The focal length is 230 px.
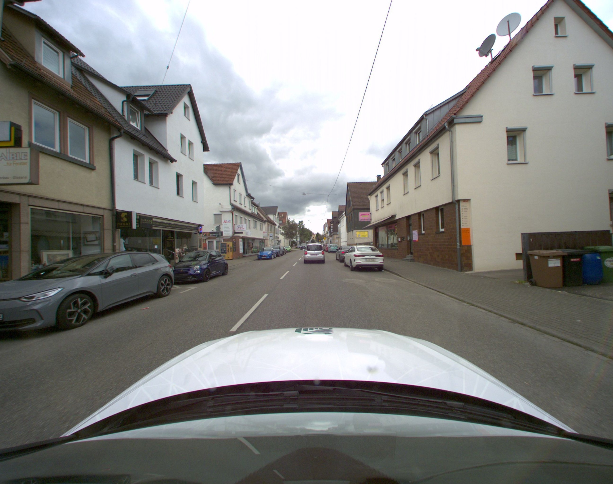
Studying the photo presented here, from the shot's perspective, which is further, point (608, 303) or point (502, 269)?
point (502, 269)

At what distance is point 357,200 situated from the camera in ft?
126

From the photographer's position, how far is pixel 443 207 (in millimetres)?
11713

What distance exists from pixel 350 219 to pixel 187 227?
94.1ft

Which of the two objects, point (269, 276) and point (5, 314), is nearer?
point (5, 314)

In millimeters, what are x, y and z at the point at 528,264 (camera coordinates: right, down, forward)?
(6938, 740, 7319)

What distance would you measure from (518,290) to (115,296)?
10.8 meters

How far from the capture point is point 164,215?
1407 centimetres

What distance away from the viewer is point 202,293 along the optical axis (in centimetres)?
781

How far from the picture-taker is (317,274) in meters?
11.3

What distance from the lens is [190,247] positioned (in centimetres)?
1843

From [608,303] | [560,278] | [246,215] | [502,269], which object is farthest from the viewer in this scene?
[246,215]

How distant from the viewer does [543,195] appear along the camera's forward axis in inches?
397

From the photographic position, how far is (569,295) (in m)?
5.66

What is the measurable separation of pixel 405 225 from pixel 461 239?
615cm

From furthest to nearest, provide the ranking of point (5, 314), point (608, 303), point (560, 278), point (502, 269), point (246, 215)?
point (246, 215) → point (502, 269) → point (560, 278) → point (608, 303) → point (5, 314)

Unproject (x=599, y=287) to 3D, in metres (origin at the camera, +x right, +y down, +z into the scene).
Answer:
(7.70, 1.25, 6.12)

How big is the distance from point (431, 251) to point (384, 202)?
29.0ft

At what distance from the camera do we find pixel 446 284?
26.3 ft

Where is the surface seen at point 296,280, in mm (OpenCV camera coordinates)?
(-586, 1632, 9411)

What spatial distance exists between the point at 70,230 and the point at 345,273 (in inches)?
480

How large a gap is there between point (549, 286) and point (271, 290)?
27.3ft
